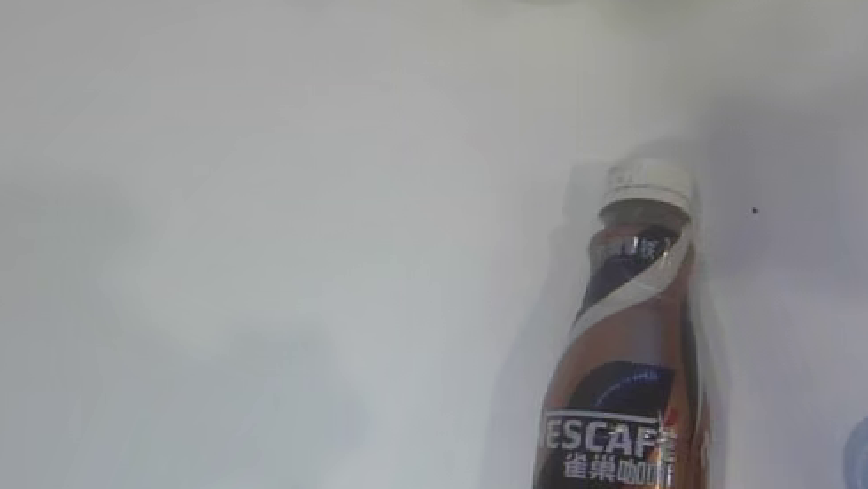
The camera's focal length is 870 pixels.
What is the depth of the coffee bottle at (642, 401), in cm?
28.8
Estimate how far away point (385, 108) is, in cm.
36.2
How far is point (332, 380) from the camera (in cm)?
34.7
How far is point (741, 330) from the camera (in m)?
0.328
